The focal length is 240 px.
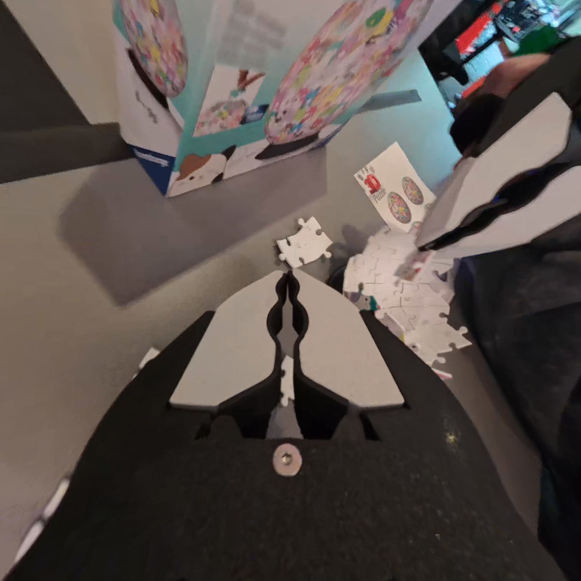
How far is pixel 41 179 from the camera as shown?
127 millimetres

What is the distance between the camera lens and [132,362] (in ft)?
0.422

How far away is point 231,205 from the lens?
0.184m

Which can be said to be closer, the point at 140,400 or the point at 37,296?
the point at 140,400

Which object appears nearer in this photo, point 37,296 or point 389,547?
point 389,547

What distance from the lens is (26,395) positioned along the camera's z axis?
105mm

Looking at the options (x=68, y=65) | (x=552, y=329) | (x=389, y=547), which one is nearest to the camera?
(x=389, y=547)

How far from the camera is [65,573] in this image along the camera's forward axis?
36mm

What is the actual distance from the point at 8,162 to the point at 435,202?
0.774ft

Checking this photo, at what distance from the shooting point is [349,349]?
7.8 cm

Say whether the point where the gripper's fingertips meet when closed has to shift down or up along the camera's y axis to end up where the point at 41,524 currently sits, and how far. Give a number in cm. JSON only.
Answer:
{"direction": "down", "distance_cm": 10.3}

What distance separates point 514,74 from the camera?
0.490 feet

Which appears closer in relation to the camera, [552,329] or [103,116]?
[103,116]

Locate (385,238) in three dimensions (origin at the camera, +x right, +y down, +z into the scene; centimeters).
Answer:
(8.4, -4.6, 21.4)

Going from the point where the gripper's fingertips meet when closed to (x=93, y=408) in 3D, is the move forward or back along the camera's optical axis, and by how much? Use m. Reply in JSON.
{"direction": "back", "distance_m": 0.027}

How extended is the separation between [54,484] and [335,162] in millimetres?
318

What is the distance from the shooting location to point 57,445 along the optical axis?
106 mm

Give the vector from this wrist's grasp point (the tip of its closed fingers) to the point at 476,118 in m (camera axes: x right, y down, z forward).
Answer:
(0.116, -0.097, 0.008)

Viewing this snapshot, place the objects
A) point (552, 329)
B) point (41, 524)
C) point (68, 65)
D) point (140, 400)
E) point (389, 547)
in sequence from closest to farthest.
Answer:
point (389, 547), point (140, 400), point (41, 524), point (68, 65), point (552, 329)

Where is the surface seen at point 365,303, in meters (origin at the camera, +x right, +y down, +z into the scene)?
(0.048, 0.008, 0.155)

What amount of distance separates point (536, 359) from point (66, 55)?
51.8 cm

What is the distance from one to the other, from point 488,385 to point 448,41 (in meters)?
2.022

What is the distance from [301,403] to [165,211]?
0.145 meters

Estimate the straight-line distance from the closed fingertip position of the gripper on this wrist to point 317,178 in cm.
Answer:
15.1

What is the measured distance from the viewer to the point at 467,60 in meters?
1.523

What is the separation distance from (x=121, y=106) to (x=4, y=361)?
0.451ft

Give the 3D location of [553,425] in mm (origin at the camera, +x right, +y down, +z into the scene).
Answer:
(354, 182, 328)
